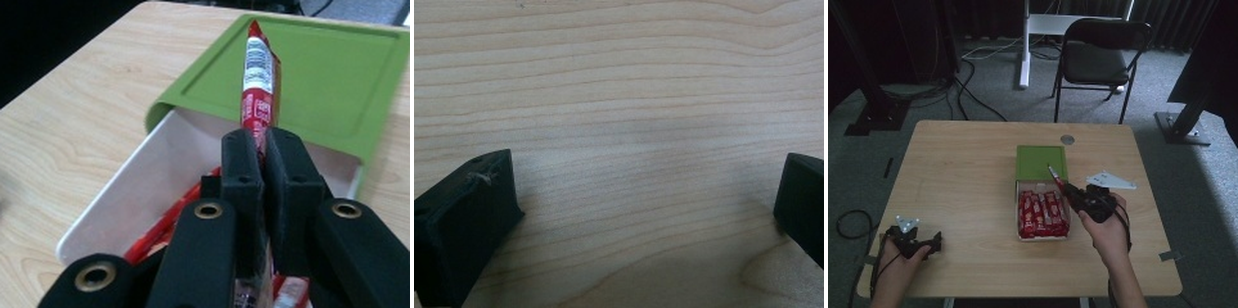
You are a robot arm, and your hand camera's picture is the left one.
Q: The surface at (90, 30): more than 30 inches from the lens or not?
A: yep
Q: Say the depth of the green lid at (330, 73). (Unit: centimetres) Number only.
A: 21.8
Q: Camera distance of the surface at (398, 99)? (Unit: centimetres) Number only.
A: 35.5
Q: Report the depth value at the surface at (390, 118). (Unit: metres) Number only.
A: 0.342
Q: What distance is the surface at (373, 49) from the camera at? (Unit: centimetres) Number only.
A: 22.5
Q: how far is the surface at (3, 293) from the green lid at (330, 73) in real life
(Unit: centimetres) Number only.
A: 32.8
